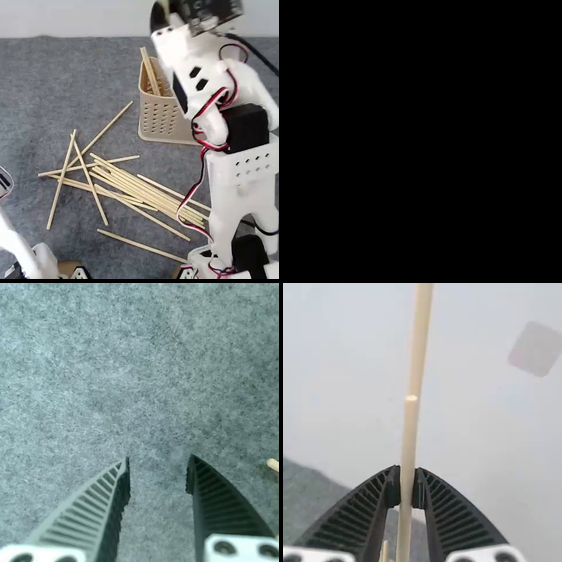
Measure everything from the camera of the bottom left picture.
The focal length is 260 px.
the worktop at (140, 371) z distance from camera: 16 cm
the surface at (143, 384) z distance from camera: 16 cm
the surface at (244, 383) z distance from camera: 16 cm
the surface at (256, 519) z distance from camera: 8 cm
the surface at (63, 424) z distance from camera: 16 cm
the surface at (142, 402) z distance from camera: 16 cm
